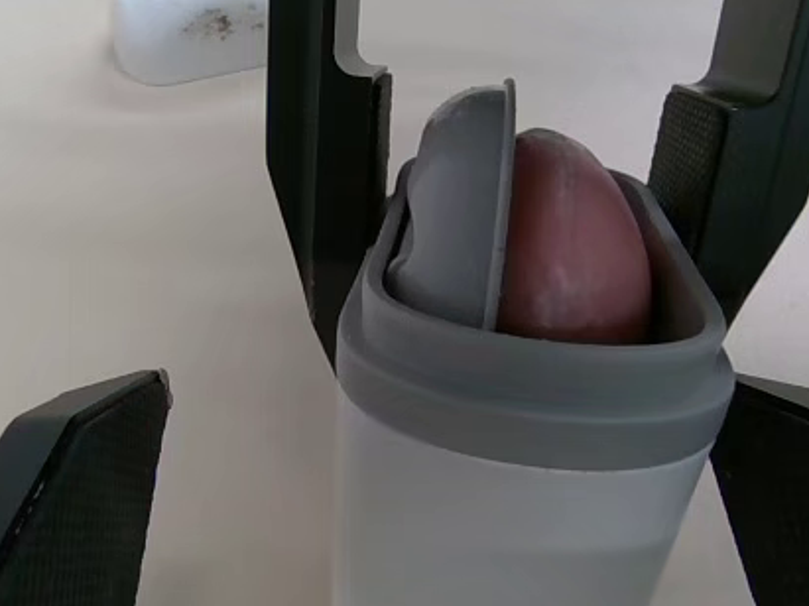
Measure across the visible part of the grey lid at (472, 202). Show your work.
Real span ≈ 1.1 cm
Opposite edges: (405, 194), (509, 207)
Apparent span = √((509 - 405)² + (207 - 194)²) = 105 px
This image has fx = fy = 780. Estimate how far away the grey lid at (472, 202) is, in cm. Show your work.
Depth = focal length × real span / apparent span = 780 × 1.1 / 105 = 8.2 cm
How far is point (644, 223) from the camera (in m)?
0.10
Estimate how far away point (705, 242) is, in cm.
10.3
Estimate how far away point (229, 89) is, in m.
0.23
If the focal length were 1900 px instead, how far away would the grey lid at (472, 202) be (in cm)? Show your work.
Depth = focal length × real span / apparent span = 1900 × 1.1 / 105 = 19.9 cm
